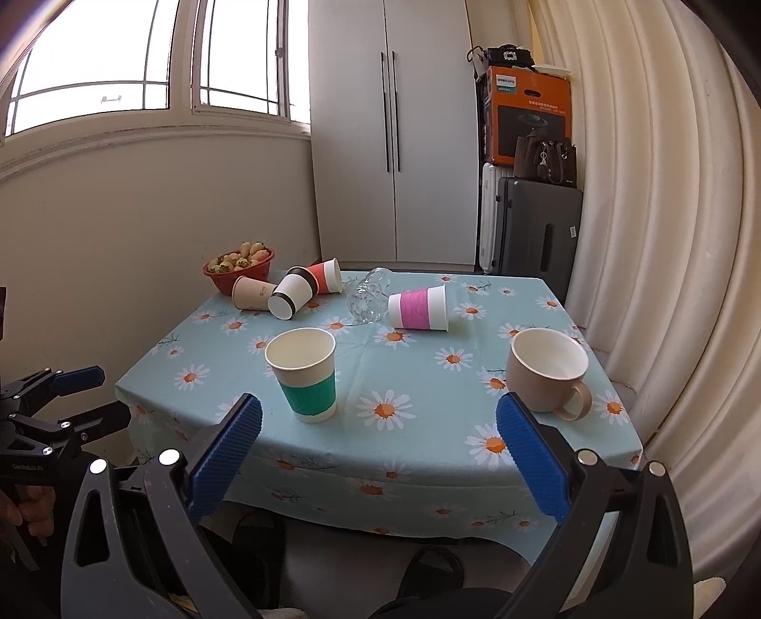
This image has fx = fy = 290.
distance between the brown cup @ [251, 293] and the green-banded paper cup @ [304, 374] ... 0.332 m.
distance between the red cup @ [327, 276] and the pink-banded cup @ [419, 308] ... 0.223 m.
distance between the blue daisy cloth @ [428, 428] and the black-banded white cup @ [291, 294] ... 0.343 m.
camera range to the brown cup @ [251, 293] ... 0.537 m.
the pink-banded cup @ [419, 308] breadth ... 0.063 m.
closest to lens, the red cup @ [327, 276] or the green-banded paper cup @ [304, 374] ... The green-banded paper cup.
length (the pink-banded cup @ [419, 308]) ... 0.094 m.
